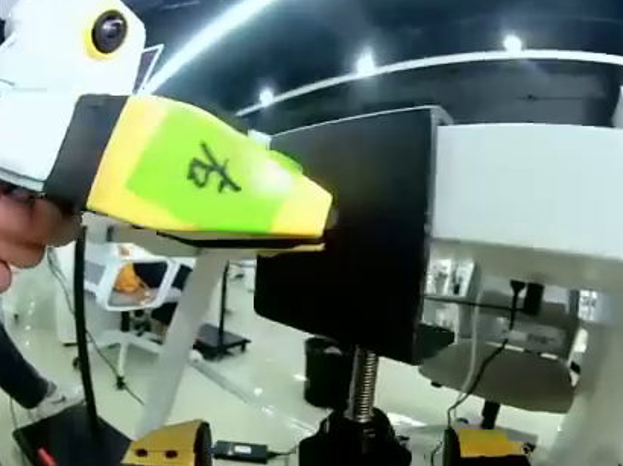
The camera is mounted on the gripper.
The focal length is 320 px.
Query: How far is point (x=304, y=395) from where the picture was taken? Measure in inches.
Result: approx. 53.2 in
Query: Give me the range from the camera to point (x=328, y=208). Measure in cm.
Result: approx. 6.3 cm
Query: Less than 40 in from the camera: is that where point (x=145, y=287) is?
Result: no
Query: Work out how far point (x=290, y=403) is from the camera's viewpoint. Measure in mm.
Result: approx. 1296 mm
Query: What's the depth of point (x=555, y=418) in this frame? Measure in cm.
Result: approx. 106.0 cm
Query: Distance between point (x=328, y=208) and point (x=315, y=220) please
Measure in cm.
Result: approx. 0.4 cm
